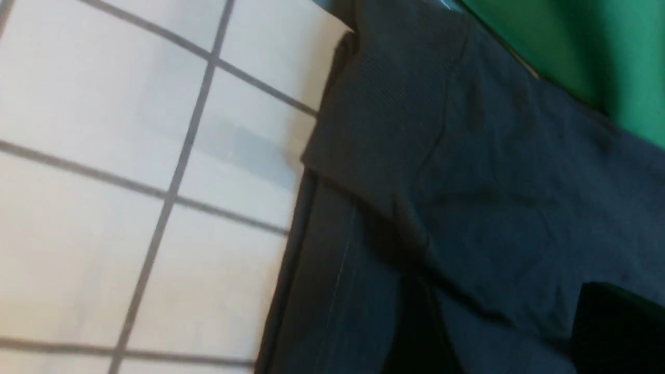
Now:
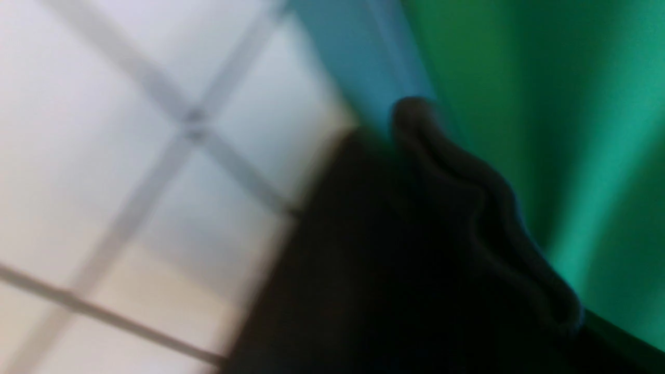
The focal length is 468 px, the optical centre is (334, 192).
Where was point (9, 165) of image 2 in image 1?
[108, 115]
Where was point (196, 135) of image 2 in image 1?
[226, 69]
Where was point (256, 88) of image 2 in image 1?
[266, 20]
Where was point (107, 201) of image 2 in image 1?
[176, 128]
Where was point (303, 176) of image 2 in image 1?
[325, 83]
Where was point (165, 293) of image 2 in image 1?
[234, 187]
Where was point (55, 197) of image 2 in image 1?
[142, 130]
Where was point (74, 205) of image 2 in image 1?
[156, 134]
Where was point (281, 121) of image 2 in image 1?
[294, 42]
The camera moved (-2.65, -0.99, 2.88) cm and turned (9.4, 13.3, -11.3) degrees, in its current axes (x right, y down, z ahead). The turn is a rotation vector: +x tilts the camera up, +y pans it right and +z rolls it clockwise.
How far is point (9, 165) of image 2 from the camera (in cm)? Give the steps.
Match in image 1: (108, 115)
Lens distortion: small
Without the rotation = (108, 115) rotated by (-9.4, -13.3, 11.3) degrees = (-22, 127)
Shift in y = 127 - 165 = -38 px
Pixels from centre = 127 - 192 = -65 px
Depth = (focal length × move down - pixels from centre × move ahead) / shift = (468 × (-0.99) - (-65) × 2.88) / (-38) = (-463.32 - (-187.2)) / (-38) = -276.12 / (-38) = 7.3 cm
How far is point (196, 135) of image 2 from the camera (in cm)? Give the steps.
Match in image 1: (226, 69)
Lens distortion: small
Without the rotation = (226, 69) rotated by (-9.4, -13.3, 11.3) degrees = (130, 111)
Shift in x = 130 - 196 = -66 px
Pixels from centre = 130 - 334 = -204 px
Depth = (focal length × move right - pixels from centre × move ahead) / shift = (468 × (-2.65) - (-204) × 2.88) / (-66) = (-1240.2 - (-587.52)) / (-66) = -652.68 / (-66) = 9.9 cm
